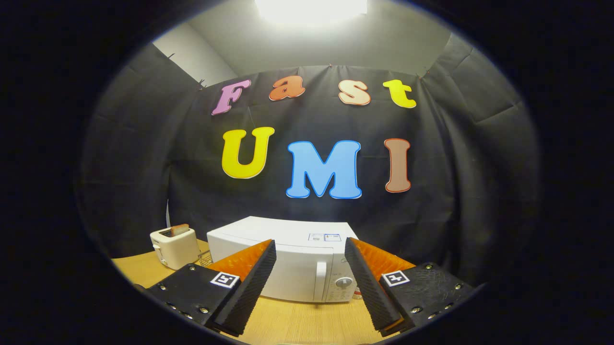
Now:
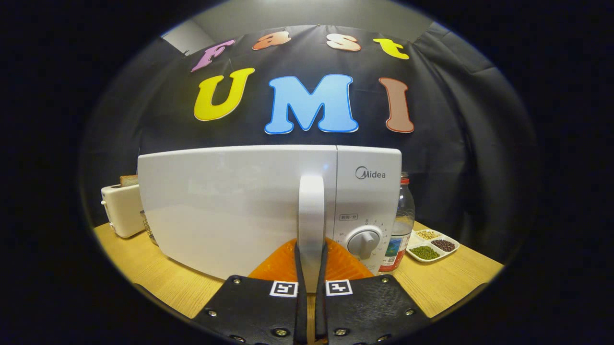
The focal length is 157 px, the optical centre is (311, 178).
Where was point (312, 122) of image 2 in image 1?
[325, 190]
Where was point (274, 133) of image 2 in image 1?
[294, 197]
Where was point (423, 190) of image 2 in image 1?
[413, 237]
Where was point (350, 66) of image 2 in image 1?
[359, 127]
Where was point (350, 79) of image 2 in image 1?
[358, 146]
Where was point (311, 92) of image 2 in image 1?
[324, 160]
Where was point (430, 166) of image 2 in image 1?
[421, 217]
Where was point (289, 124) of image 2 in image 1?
[306, 190]
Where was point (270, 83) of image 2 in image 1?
[289, 148]
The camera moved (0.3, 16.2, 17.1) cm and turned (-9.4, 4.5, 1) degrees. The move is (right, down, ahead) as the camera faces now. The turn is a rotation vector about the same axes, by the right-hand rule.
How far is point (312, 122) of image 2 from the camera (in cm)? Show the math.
Same point in image 1: (325, 190)
Lens distortion: too large to triangulate
Estimated depth ≈ 51.0 cm
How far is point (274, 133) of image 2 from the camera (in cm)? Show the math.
Same point in image 1: (294, 197)
Lens distortion: too large to triangulate
Estimated depth ≈ 52.2 cm
